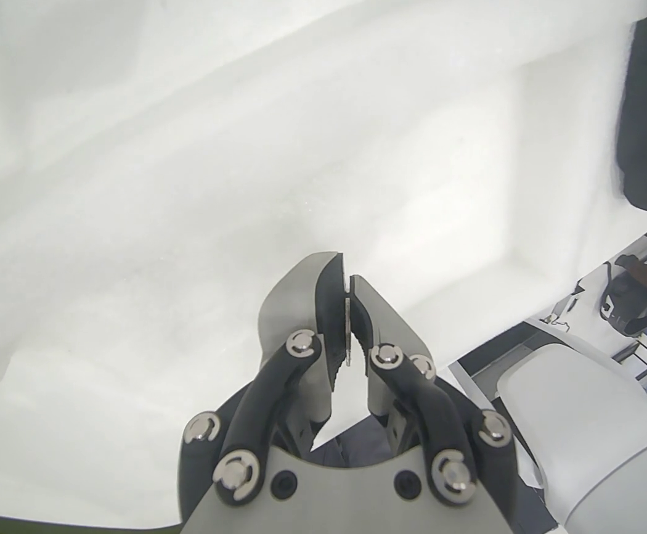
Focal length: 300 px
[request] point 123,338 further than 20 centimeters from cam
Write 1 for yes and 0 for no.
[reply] 0
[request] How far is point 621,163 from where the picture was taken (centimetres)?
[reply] ~17.7 centimeters
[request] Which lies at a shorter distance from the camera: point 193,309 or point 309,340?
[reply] point 309,340
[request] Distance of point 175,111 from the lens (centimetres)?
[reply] ~9.9 centimeters
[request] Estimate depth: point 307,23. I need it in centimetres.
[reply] ~9.6 centimeters
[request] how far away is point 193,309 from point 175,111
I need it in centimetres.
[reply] ~7.9 centimeters
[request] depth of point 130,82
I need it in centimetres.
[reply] ~9.2 centimeters
